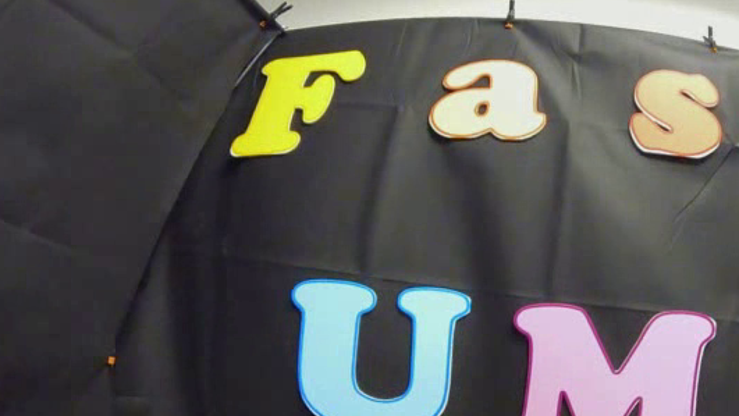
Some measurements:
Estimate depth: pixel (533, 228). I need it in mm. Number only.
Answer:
704
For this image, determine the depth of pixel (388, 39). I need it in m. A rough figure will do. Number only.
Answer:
0.97
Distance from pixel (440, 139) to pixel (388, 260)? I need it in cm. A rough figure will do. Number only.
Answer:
28
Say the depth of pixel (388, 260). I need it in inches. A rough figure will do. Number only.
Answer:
31
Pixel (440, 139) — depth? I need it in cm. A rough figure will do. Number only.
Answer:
84
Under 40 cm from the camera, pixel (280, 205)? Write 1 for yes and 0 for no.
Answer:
0
